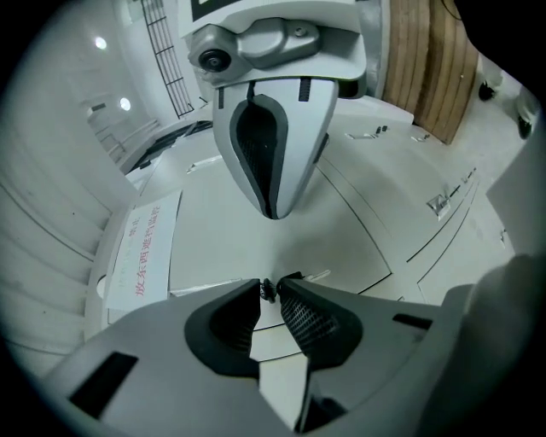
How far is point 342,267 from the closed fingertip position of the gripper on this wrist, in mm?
74

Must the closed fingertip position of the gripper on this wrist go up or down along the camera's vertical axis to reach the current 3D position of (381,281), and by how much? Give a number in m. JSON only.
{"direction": "down", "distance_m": 0.021}

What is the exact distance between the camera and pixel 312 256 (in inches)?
5.56

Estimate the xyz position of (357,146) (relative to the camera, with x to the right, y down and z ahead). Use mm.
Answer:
(237, -193, 294)

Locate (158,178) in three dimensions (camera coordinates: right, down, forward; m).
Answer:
(-0.313, -0.103, 0.282)

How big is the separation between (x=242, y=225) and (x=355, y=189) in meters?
0.192

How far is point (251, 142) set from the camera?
97mm

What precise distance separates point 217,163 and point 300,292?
0.305 meters

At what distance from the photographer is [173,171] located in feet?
0.948

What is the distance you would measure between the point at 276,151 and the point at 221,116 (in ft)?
0.183

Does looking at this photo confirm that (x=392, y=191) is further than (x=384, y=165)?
No

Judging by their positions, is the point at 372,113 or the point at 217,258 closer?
the point at 217,258

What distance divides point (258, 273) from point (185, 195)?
0.677 feet

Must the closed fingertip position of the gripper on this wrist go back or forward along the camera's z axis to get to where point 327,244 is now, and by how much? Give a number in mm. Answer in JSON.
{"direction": "forward", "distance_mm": 38}

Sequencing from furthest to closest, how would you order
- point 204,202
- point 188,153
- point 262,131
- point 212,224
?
point 188,153, point 204,202, point 212,224, point 262,131

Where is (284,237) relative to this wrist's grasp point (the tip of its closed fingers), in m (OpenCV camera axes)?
(0.008, -0.027, 0.048)

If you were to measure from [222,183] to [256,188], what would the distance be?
0.502ft

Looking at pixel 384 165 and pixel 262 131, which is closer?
pixel 262 131

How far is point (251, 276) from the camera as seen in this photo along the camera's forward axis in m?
0.134

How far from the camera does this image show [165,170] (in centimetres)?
30.4

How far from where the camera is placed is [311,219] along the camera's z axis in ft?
0.557

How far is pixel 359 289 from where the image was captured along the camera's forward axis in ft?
0.371

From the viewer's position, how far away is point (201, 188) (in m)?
0.231

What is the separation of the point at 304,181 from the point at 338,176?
6.82 inches

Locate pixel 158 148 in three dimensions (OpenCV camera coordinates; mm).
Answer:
(-3830, -2275, 3241)

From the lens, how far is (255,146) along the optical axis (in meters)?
0.100

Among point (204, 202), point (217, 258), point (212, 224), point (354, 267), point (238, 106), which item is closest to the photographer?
point (238, 106)
